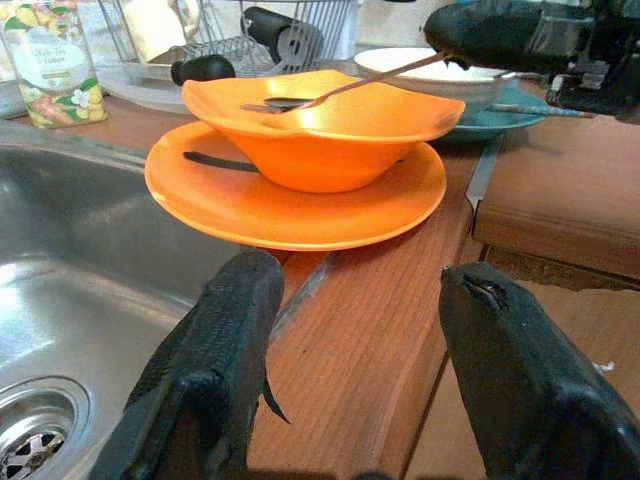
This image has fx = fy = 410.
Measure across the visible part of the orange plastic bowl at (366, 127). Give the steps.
Actual size ≈ 14.3 cm
Opposite edges: (229, 139), (457, 120)
Size in the image = √((457 − 229)² + (139 − 120)²) = 229 px
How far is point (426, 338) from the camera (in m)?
0.187
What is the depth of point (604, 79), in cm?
19.2
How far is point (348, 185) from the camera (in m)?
0.275
